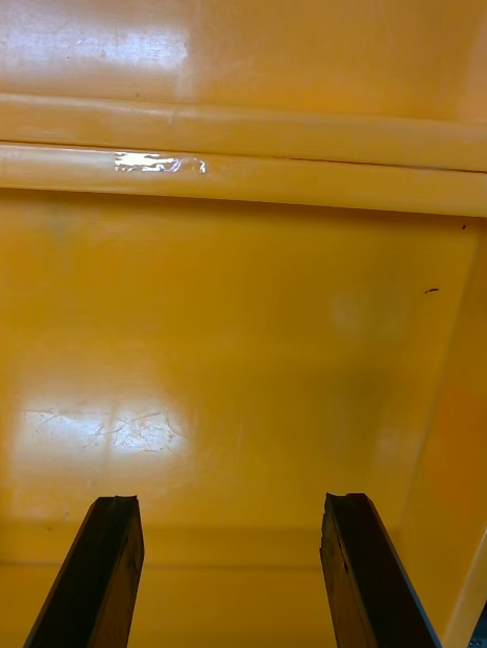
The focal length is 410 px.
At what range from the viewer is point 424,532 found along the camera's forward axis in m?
0.268

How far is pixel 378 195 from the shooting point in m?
0.146

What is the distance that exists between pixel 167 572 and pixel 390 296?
249 mm

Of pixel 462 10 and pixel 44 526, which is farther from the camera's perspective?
pixel 44 526

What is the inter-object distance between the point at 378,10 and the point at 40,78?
0.155 meters

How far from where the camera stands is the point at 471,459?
225mm

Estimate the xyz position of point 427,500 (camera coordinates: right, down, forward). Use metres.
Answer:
(0.118, 0.113, 0.266)

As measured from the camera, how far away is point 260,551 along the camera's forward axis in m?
0.301

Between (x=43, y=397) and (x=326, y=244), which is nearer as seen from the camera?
(x=326, y=244)

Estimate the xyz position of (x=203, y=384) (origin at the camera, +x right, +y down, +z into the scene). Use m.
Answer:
(-0.024, 0.036, 0.245)

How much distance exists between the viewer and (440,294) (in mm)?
231

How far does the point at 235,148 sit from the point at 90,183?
0.052 m

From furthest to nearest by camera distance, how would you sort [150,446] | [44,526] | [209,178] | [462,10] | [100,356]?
[44,526], [150,446], [100,356], [462,10], [209,178]

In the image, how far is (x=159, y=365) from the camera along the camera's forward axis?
23.9cm

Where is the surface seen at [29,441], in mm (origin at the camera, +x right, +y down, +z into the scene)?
(-135, 74, 255)

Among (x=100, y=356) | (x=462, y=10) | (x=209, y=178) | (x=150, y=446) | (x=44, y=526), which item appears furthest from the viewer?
(x=44, y=526)

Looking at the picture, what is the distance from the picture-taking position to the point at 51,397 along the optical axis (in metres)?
0.244

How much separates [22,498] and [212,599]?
148 millimetres

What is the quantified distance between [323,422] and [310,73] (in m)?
0.193

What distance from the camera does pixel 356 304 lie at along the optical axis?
0.755 feet

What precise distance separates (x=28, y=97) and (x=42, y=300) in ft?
0.381

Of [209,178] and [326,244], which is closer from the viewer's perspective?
[209,178]

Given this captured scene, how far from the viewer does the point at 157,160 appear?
0.456 ft
